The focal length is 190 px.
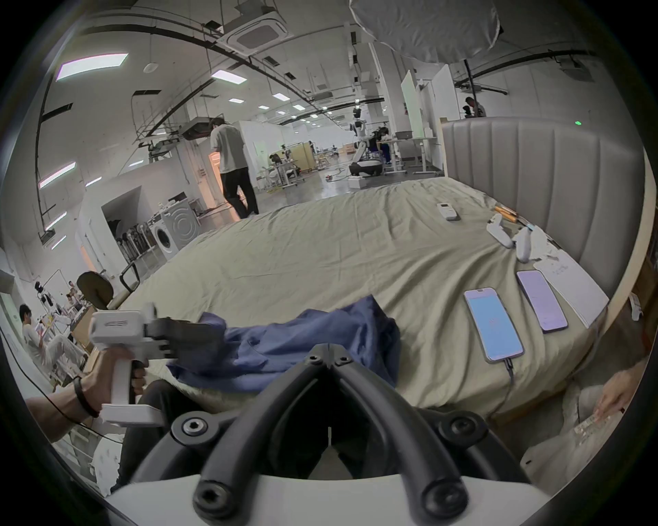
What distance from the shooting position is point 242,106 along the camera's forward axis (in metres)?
5.46

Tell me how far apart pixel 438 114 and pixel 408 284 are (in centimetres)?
356.8

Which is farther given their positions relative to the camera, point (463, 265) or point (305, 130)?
point (305, 130)

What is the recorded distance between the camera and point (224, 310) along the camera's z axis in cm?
45.2

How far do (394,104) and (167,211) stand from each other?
19.674 ft

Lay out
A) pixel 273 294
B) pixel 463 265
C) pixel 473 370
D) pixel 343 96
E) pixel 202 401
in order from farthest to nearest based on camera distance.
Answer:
pixel 343 96 → pixel 273 294 → pixel 463 265 → pixel 202 401 → pixel 473 370

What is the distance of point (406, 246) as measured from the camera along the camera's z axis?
1.630 ft

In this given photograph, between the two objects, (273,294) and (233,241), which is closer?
(273,294)

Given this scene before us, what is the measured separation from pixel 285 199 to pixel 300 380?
443.8 cm

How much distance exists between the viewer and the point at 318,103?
5.74m

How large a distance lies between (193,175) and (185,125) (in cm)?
205.2

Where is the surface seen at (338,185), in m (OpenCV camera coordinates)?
(0.197, -1.657, 3.930)

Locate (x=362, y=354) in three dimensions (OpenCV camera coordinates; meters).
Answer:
(0.041, 0.113, 0.221)

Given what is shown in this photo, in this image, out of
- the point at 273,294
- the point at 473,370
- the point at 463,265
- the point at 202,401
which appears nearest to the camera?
the point at 473,370

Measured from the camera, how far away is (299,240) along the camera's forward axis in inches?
27.62

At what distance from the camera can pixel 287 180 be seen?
224.38 inches

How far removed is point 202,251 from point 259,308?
0.78 meters

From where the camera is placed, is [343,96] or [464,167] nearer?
[464,167]

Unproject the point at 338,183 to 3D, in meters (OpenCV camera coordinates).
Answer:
(0.196, -1.751, 4.055)

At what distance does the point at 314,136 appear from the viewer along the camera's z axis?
628.0cm

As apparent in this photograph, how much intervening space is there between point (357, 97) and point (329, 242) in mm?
7794

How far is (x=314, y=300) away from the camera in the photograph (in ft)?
1.35

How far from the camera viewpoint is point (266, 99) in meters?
5.46
